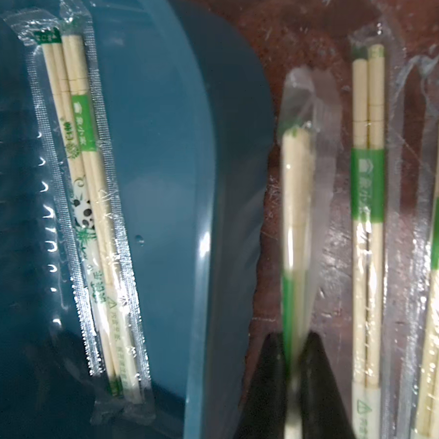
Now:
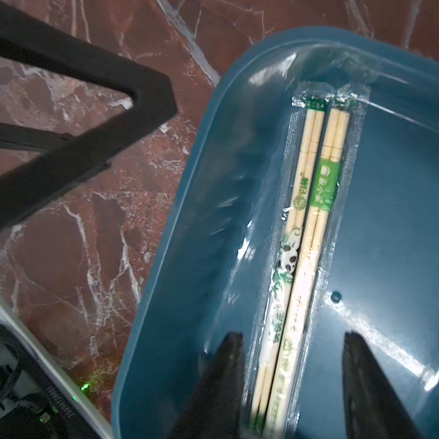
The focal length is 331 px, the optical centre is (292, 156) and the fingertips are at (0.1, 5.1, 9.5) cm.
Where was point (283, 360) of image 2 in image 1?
[112, 318]
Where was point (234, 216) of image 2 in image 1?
[18, 184]
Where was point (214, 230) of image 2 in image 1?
out of view
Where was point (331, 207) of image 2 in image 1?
[97, 145]
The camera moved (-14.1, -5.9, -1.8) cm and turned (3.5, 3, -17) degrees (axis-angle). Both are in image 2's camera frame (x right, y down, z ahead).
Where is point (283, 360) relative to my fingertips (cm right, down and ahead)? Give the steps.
Same point in image 1: (112, 318)
Lens distortion: small
Corrected for the turn = (112, 318) rotated by (-3.5, -3, 17) degrees = (38, 283)
Shift in x = 38 - 283 = -245 px
Pixels from centre = 38 - 292 = -254 px
Depth = (focal length * move right - pixels from centre * move ahead) / shift = (331 * (-14.1) - (-254) * (-1.8)) / (-245) = (-4667.1 - 457.2) / (-245) = -5124.3 / (-245) = 20.9 cm
Right of the camera: about -0.5 cm
Down from the camera: about 12.0 cm
Offset = (right, down, depth) - fingertips = (-0.5, 12.0, 20.9) - (0.1, 5.1, 9.5) = (-0.6, 6.9, 11.4) cm
Between the fingers? no
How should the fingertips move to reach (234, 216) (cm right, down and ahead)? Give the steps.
Same point in image 1: (18, 184)
Lens distortion: small
Corrected for the turn = (18, 184) rotated by (-3.5, -3, 17) degrees = (-11, 118)
Shift in x = -11 - 234 = -245 px
Pixels from centre = -11 - 292 = -303 px
Depth = (focal length * move right - pixels from centre * move ahead) / shift = (331 * (-14.1) - (-303) * (-1.8)) / (-245) = (-4667.1 - 545.4) / (-245) = -5212.5 / (-245) = 21.3 cm
Right of the camera: about -3.7 cm
Down from the camera: about 3.6 cm
Offset = (right, down, depth) - fingertips = (-3.7, 3.6, 21.3) - (0.1, 5.1, 9.5) = (-3.8, -1.5, 11.8) cm
Between the fingers? no
